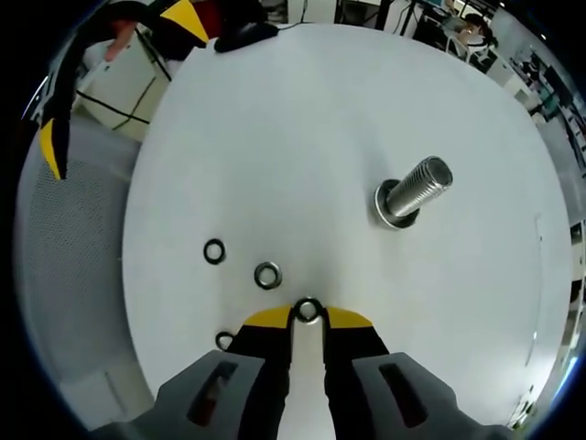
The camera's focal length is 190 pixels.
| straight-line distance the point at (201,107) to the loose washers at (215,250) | 15.9 cm |
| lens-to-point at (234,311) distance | 12.2 cm |
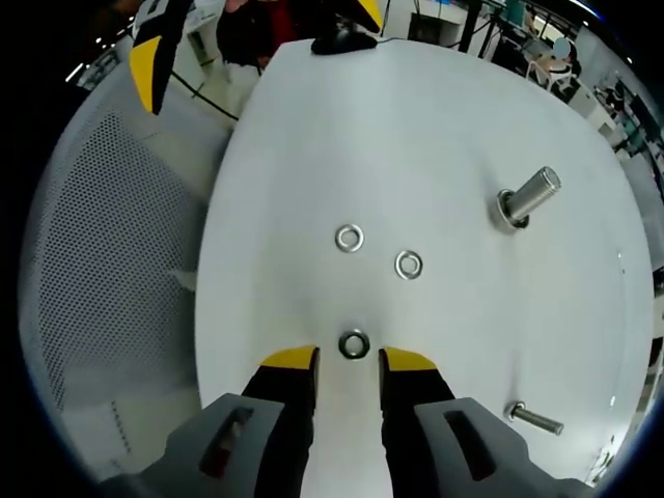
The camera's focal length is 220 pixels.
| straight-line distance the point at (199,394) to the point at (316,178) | 18.9 cm |
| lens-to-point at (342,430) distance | 10.8 cm |
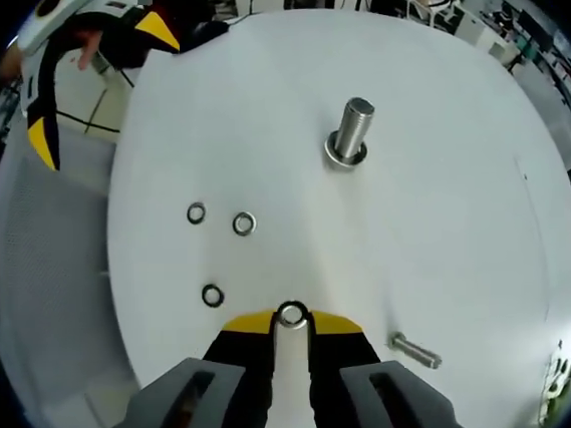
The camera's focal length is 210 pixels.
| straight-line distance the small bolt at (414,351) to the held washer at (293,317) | 8.7 cm |
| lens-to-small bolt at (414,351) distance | 9.9 cm |
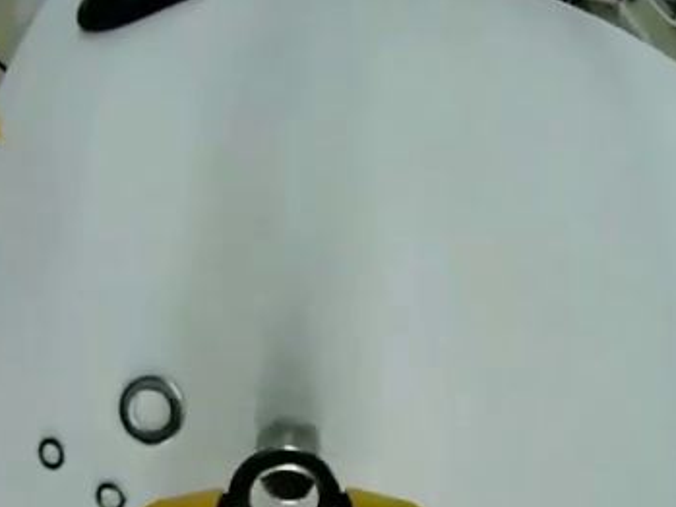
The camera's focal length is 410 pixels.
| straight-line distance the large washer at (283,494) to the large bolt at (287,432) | 6.3 cm |
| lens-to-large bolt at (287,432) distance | 18.3 cm |
